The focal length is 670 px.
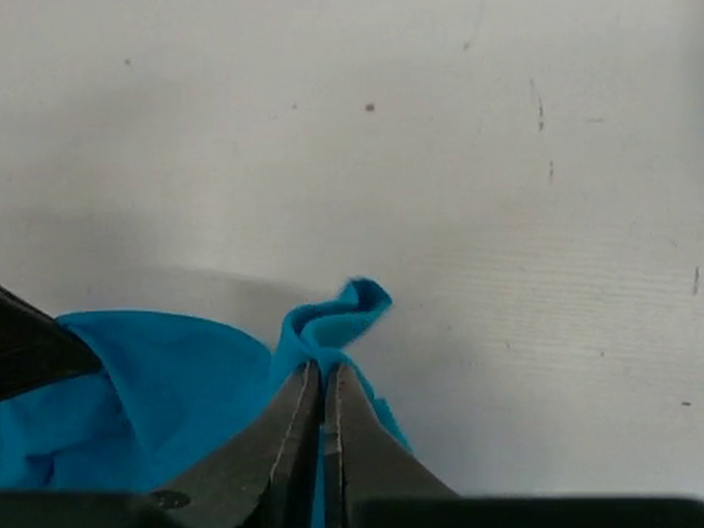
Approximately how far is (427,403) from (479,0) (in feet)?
0.859

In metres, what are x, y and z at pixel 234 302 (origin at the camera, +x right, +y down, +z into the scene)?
(-0.082, 0.027, 0.464)

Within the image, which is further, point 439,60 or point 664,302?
point 439,60

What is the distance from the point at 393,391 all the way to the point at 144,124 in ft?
0.920

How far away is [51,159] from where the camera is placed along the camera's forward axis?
0.539 metres

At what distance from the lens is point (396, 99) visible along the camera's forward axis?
0.449m

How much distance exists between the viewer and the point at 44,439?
1.382 feet

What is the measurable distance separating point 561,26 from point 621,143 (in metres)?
0.085

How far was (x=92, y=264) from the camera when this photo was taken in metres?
0.510

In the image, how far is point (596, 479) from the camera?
37.0 centimetres

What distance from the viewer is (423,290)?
421mm

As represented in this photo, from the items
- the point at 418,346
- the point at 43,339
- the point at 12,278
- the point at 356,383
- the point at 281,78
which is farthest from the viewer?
the point at 12,278

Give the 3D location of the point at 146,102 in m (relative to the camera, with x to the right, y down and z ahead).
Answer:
(-0.158, -0.123, 0.516)

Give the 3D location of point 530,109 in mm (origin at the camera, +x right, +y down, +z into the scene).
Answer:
(111, -96, 418)

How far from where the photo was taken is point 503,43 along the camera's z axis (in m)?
0.431

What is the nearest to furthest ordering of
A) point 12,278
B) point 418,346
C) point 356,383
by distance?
point 356,383, point 418,346, point 12,278

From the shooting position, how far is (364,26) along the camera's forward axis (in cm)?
46.5

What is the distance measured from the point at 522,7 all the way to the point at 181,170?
0.260m

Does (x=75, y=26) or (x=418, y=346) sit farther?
(x=75, y=26)

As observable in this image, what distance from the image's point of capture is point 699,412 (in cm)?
35.9

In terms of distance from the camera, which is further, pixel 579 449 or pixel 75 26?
pixel 75 26

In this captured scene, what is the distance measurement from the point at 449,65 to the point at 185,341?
24.5 centimetres

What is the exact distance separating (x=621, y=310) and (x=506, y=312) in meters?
0.066
